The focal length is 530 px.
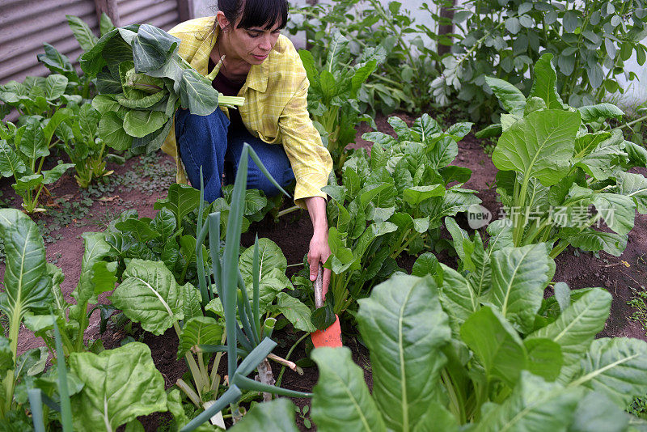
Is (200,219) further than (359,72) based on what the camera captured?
No

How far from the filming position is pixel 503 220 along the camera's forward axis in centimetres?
182

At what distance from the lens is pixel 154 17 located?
139 inches

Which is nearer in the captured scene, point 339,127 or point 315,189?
point 315,189

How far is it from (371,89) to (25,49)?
197cm

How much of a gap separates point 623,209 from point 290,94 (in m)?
1.24

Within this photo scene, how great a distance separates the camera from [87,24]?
10.5ft

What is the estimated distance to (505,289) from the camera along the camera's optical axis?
1.29 m

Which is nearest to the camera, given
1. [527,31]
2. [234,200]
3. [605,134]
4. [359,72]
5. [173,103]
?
[234,200]

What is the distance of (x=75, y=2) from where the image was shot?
309cm

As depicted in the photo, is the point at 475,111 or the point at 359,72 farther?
the point at 475,111

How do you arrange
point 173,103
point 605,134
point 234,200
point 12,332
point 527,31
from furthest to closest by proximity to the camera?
point 527,31 > point 605,134 > point 173,103 > point 12,332 > point 234,200

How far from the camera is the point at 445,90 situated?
129 inches

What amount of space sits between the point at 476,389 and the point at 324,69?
1.70 m

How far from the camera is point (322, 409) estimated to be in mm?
936

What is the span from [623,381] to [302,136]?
1.33m

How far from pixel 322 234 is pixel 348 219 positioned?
0.33 ft

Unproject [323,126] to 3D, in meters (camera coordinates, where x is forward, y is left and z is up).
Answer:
(2.64, 0.00, 0.45)

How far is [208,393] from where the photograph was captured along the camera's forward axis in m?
1.48

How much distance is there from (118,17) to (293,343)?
8.07ft

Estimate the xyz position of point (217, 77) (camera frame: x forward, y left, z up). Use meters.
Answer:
(2.03, 0.41, 0.53)

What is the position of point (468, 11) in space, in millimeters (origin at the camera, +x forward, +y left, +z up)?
(3102, -849, 1194)

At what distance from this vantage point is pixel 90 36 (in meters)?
2.97
